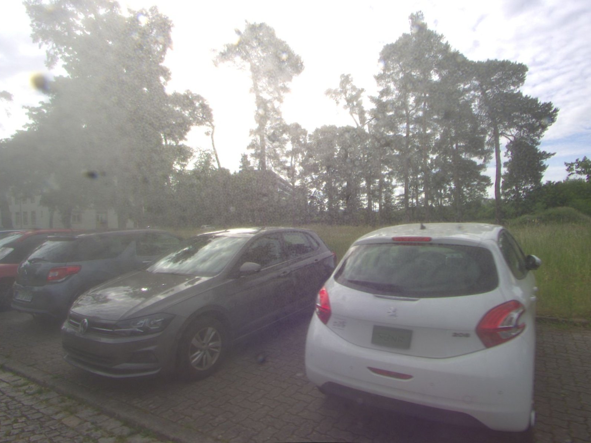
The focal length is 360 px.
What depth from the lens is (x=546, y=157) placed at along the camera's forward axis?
38.1 m

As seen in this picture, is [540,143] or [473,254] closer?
[473,254]

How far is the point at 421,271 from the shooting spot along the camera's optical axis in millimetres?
2672

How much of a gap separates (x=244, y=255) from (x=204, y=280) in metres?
0.66

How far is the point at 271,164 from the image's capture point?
203ft

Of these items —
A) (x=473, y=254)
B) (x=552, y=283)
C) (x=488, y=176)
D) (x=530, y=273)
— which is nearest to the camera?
(x=473, y=254)

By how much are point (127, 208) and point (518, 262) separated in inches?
1385

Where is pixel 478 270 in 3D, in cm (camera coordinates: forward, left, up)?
(241, -125, -32)

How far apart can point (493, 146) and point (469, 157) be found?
677cm

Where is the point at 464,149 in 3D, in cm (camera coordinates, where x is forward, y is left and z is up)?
(5057, -2401, 985)

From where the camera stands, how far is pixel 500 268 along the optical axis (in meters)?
2.44

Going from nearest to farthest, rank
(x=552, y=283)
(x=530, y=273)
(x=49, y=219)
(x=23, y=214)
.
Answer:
1. (x=530, y=273)
2. (x=552, y=283)
3. (x=49, y=219)
4. (x=23, y=214)

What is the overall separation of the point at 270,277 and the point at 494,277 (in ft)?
9.07

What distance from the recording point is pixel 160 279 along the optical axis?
398 centimetres

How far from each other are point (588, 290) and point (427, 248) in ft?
15.2

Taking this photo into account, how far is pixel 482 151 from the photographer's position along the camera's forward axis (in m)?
44.0

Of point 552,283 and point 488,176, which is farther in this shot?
point 488,176

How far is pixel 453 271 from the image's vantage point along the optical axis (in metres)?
2.59

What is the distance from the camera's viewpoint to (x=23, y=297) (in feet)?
18.5

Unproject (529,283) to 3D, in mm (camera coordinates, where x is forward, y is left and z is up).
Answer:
(2894, -1933, -495)

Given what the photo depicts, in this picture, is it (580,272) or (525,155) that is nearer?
(580,272)

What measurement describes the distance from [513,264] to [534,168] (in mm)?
43169

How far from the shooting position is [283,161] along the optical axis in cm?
6204
